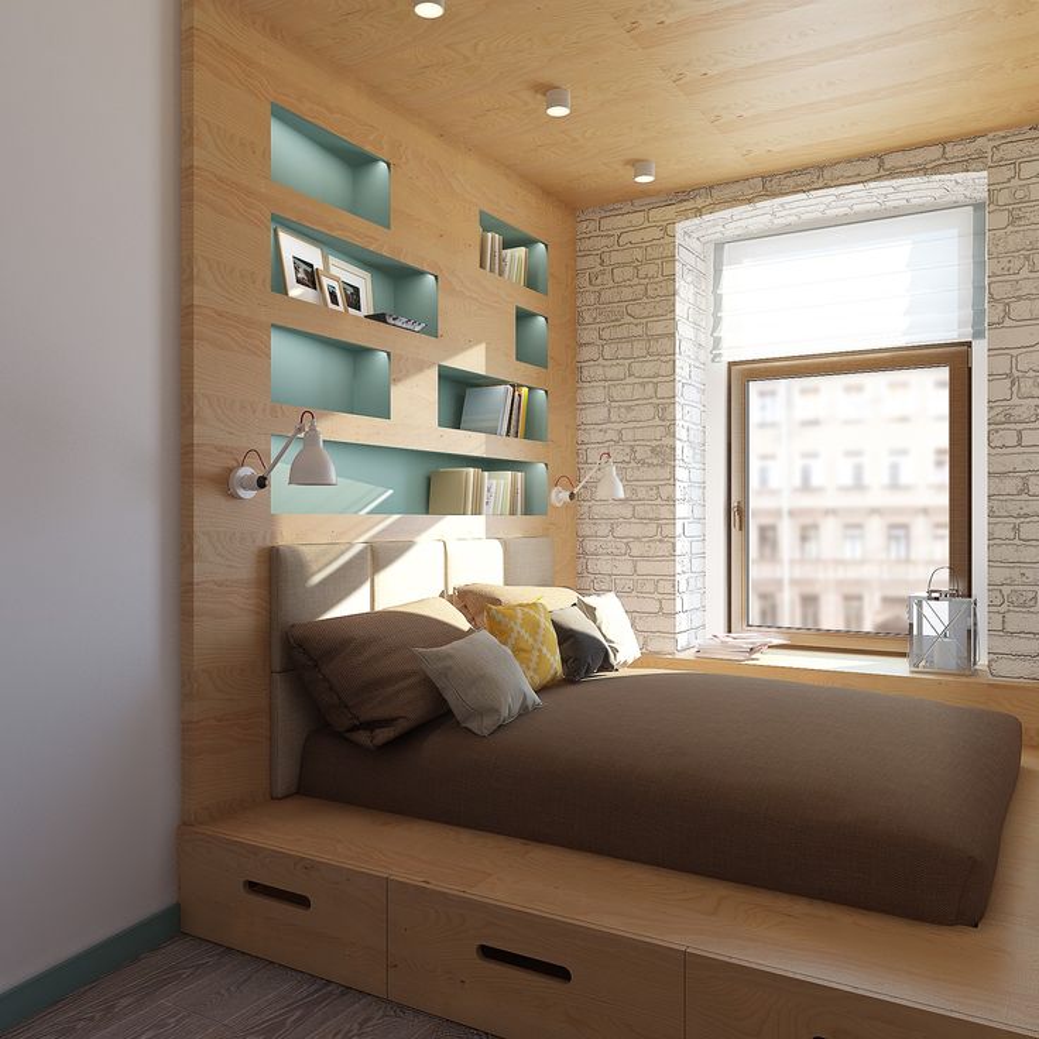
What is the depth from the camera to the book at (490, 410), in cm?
398.8
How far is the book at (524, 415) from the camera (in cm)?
414.8
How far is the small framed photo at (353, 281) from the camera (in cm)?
335.4
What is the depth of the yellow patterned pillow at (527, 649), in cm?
319.9
